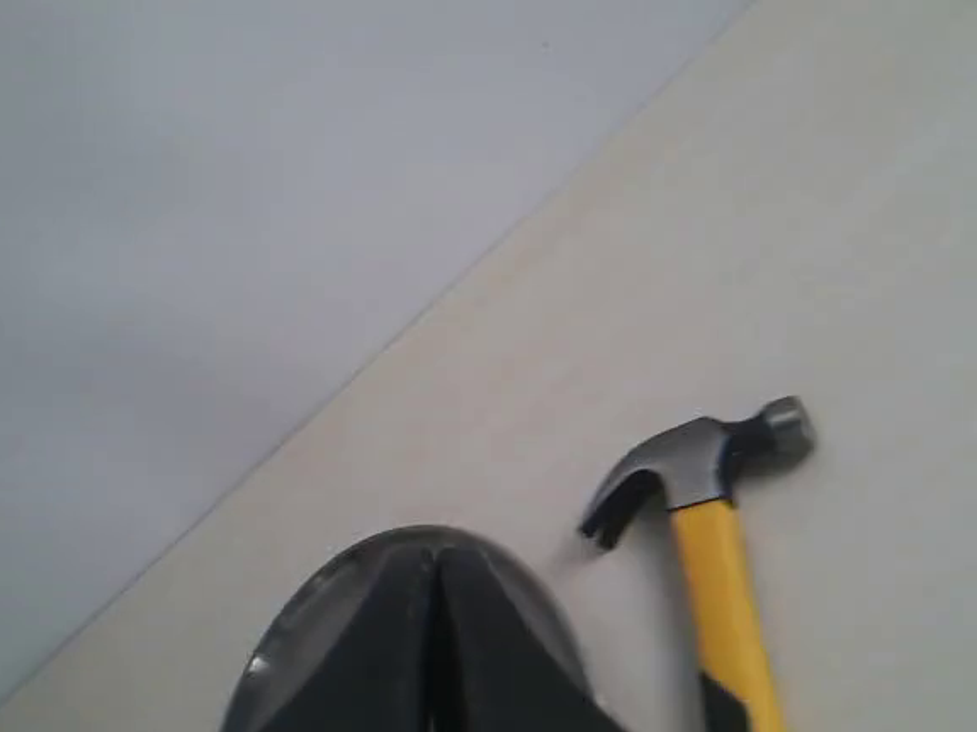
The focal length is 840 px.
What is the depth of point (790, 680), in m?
0.327
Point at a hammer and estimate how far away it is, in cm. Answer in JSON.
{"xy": [692, 462], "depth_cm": 36.9}
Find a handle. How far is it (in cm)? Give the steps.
Position in the image: (745, 722)
Edges: (702, 667), (765, 655)
Size in the image = sqrt((765 - 702)**2 + (667 - 655)**2) = 64 px
True size ~ 2.4 cm
Depth = focal length * true size / size in the image = 840 * 2.4 / 64 = 31.5 cm
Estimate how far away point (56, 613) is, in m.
0.696
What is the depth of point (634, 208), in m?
0.509
